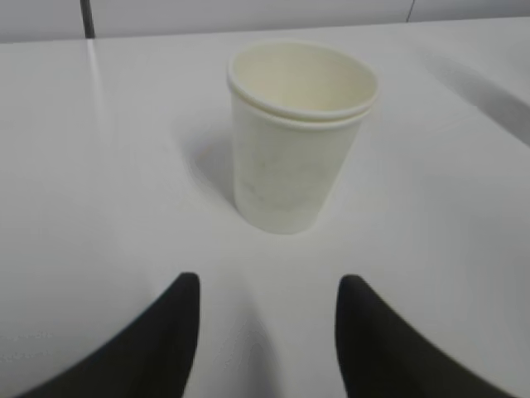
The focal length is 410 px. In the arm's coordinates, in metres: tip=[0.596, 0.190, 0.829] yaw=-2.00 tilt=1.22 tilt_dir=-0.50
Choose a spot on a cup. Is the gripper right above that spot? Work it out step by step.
Cup: at (295, 142)
Spot straight below the gripper: (243, 385)
Gap right in the picture ≈ 0.010 m
Gap up in the picture ≈ 0.073 m
Picture right, in the arm's axes = (cos(yaw), sin(yaw)) = (cos(-2.00), sin(-2.00)) = (-0.416, -0.909)
Picture up, in the arm's axes = (-sin(yaw), cos(yaw)) = (0.909, -0.416)
Move = gap right × picture right + gap up × picture up = 0.010 × (-0.416, -0.909) + 0.073 × (0.909, -0.416) = (0.062, -0.039) m
Goal = tip + move = (0.596, 0.190) + (0.062, -0.039) = (0.658, 0.151) m
Length of the move = √(0.062² + (-0.039)²) = 0.073 m
Lined up (within 0.02 m)? 0.073 ≥ 0.02, so no
